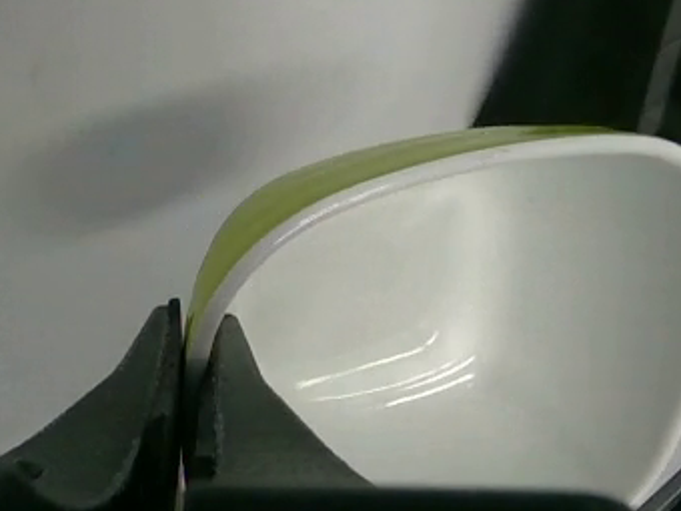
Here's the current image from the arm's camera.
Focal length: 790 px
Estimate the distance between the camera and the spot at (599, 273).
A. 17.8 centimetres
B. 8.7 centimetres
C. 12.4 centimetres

A. 17.8 centimetres

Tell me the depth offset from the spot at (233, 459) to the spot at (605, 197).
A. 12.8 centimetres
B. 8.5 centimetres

B. 8.5 centimetres

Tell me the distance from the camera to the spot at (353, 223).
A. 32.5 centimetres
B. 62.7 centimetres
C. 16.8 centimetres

C. 16.8 centimetres

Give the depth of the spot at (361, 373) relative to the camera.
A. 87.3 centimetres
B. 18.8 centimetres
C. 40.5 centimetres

B. 18.8 centimetres

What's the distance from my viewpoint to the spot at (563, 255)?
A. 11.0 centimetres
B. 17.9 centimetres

B. 17.9 centimetres

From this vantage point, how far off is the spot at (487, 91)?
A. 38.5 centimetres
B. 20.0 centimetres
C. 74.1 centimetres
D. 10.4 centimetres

A. 38.5 centimetres

